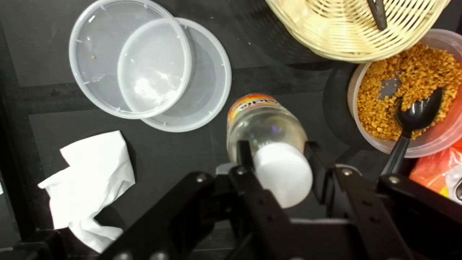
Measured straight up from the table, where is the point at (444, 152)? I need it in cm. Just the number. 3.8
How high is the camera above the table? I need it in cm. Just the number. 28.6
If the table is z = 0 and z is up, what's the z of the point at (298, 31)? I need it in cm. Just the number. 5.9
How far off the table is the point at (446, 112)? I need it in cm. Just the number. 1.9
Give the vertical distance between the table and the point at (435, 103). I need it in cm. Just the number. 2.2
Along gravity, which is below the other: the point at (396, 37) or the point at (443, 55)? point at (443, 55)
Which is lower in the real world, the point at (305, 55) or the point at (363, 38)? point at (305, 55)
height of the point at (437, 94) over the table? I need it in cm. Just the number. 1.8
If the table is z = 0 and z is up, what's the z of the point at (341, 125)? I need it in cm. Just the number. 0.0
